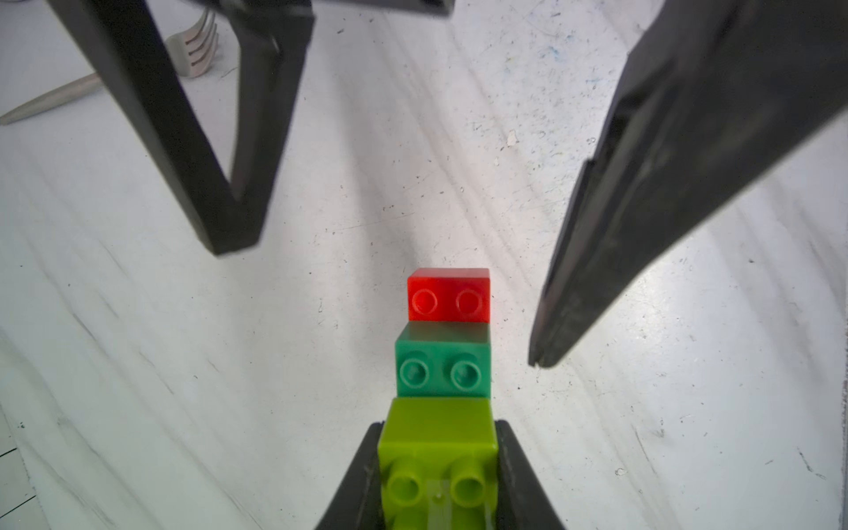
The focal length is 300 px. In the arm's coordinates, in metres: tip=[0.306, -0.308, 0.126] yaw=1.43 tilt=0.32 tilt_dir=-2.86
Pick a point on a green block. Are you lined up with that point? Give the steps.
Green block: pixel (443, 371)
Spot straight below the gripper: (439, 434)
Error right in the picture: about 0.002 m
Error up in the picture: about 0.023 m
Picture right, in the arm's axes = (cos(yaw), sin(yaw)) = (cos(1.43), sin(1.43)) = (0.140, 0.990)
Picture up, in the arm's axes = (-sin(yaw), cos(yaw)) = (-0.990, 0.140)
Move = error right * picture right + error up * picture up = 0.002 * (0.140, 0.990) + 0.023 * (-0.990, 0.140) = (-0.022, 0.005) m
Target = tip + move = (0.306, -0.308) + (-0.022, 0.005) = (0.284, -0.303) m
Length of the move = sqrt((-0.022)^2 + 0.005^2) = 0.023 m
Lined up (within 0.02 m)? 0.023 >= 0.02, so no
